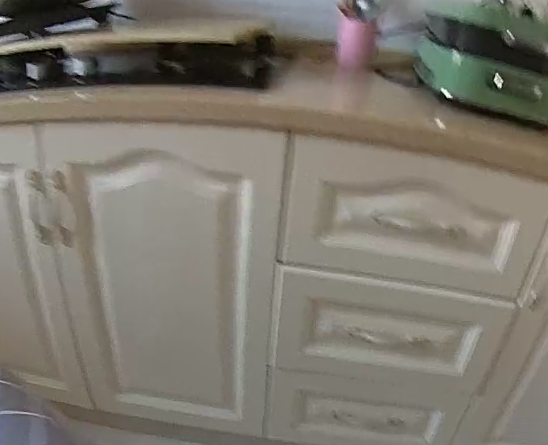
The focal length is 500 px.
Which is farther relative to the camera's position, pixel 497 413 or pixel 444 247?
pixel 497 413

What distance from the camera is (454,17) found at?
0.752 m

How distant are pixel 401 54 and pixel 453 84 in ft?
1.270

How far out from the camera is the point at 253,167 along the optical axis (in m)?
0.727

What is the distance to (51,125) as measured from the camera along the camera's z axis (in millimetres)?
738

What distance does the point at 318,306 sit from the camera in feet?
2.707

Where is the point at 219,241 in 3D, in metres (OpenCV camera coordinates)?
(-0.088, 0.030, 0.796)

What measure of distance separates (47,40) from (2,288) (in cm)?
49.8

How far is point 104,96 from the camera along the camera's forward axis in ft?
2.342

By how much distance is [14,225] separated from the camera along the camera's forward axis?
0.838 metres

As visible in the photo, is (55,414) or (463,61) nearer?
(55,414)

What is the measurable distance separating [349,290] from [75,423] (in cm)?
78.6

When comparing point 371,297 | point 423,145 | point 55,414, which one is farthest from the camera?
point 371,297

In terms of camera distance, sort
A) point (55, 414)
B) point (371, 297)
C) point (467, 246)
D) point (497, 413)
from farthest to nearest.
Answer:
point (497, 413) → point (371, 297) → point (467, 246) → point (55, 414)

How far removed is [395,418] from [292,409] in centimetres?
21.4

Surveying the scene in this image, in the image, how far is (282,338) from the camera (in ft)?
2.852

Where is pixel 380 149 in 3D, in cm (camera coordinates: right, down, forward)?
(14.5, -10.6, 68.4)

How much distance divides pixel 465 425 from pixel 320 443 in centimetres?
32.1

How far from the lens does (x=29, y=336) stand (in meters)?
0.971

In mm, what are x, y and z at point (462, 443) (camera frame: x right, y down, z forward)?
(408, 467, 937)

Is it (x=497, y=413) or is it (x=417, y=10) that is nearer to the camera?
(x=497, y=413)

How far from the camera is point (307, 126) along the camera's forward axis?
68.7 centimetres

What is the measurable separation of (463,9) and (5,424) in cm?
84.4
